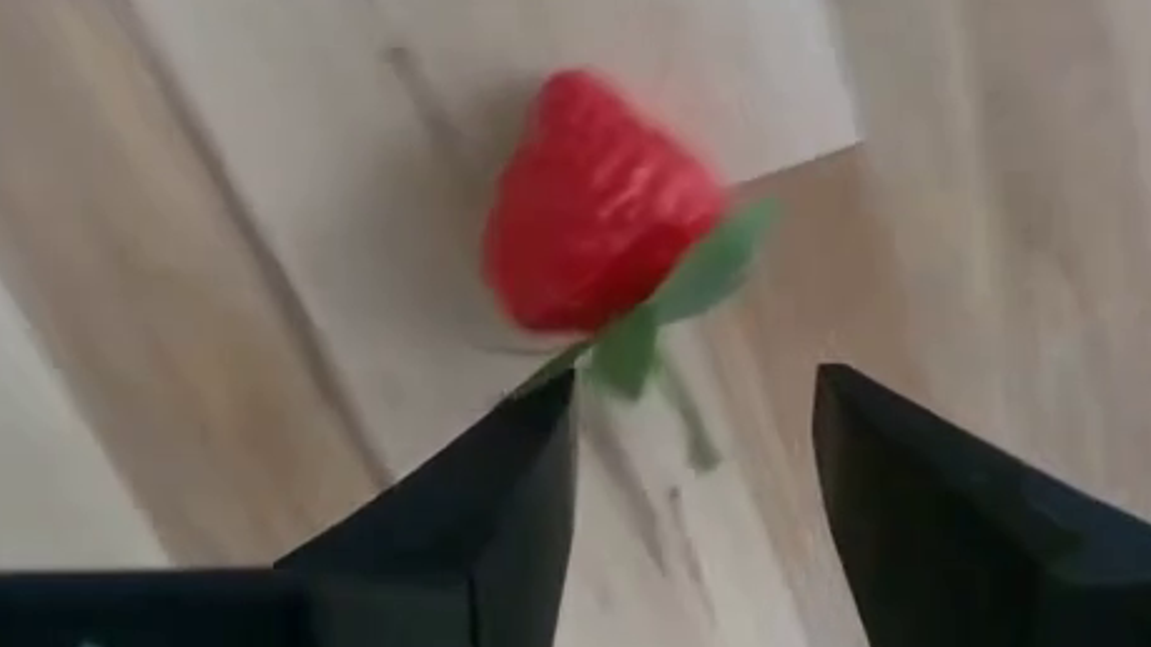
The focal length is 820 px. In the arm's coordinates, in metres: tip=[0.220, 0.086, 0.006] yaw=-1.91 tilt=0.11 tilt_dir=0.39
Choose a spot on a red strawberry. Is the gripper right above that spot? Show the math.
Red strawberry: pixel (610, 199)
Going straight down, the gripper lands at: (708, 344)
Gap right in the picture: about -0.013 m
Gap up in the picture: about 0.026 m
Picture right, in the arm's axes = (cos(yaw), sin(yaw)) = (cos(-1.91), sin(-1.91)) = (-0.333, -0.943)
Picture up, in the arm's axes = (-sin(yaw), cos(yaw)) = (0.943, -0.333)
Move = gap right * picture right + gap up * picture up = -0.013 * (-0.333, -0.943) + 0.026 * (0.943, -0.333) = (0.029, 0.004) m
Target = tip + move = (0.220, 0.086) + (0.029, 0.004) = (0.249, 0.090) m
Length of the move = sqrt(0.029^2 + 0.004^2) = 0.029 m
Lined up (within 0.02 m)? 0.029 >= 0.02, so no
